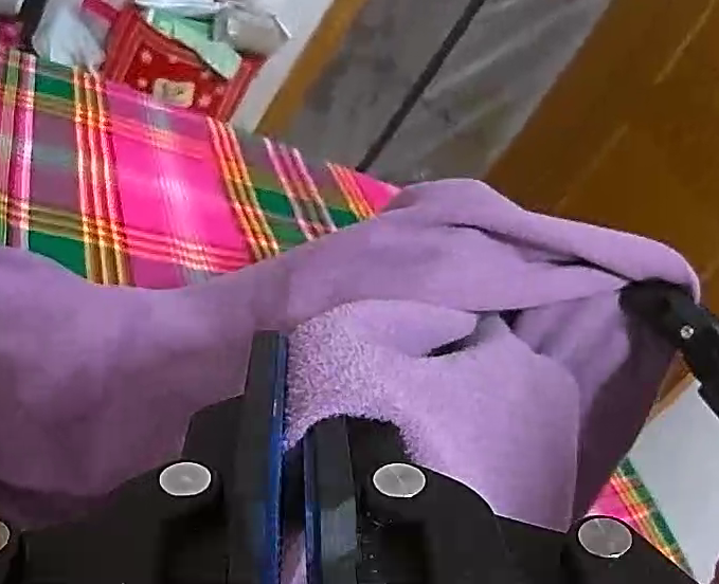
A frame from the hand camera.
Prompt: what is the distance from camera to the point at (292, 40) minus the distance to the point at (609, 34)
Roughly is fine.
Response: -0.3 metres.

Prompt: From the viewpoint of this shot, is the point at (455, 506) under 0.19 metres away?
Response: Yes.

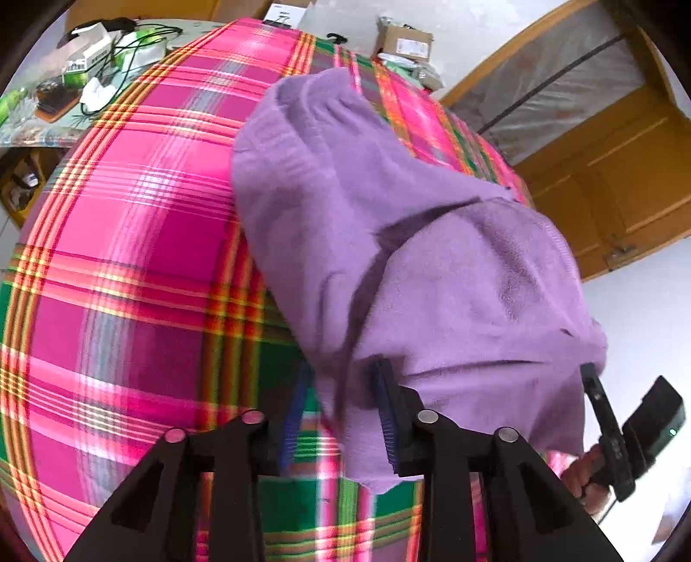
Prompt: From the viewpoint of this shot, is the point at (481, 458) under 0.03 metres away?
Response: No.

